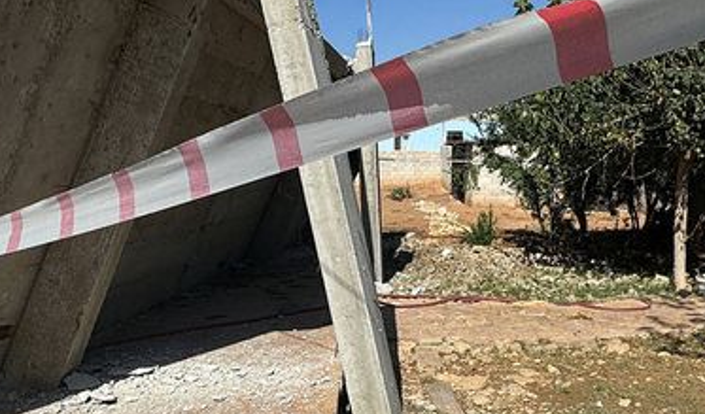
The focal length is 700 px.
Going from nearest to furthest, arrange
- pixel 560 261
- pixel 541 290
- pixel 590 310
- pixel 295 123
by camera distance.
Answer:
pixel 295 123, pixel 590 310, pixel 541 290, pixel 560 261

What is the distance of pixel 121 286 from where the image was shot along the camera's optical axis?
20.9ft

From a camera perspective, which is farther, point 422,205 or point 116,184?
point 422,205

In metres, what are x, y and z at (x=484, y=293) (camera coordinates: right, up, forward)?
(1.81, -1.18, 9.49)

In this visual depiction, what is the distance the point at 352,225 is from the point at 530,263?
8.41 m

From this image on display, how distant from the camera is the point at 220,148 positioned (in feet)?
5.83

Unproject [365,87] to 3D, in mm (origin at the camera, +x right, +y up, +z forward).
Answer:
(32, 281, 1636)

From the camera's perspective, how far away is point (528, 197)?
13.0 meters

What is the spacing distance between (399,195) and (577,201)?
13.0 m

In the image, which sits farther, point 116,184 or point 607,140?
point 607,140

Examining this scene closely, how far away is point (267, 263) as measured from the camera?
10956 mm

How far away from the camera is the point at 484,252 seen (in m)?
12.9

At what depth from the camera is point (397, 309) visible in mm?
8451

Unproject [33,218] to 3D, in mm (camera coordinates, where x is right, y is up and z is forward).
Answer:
(-975, -32, 2212)

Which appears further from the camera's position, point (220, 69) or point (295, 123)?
point (220, 69)

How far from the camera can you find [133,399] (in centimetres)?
450

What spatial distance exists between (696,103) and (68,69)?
300 inches

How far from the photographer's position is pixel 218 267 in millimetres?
9325

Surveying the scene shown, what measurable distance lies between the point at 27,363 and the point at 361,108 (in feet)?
12.7

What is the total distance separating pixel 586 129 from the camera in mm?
9838

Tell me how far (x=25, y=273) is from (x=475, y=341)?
165 inches

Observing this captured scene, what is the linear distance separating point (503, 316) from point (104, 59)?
5412 millimetres

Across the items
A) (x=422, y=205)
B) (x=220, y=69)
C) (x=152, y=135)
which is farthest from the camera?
(x=422, y=205)
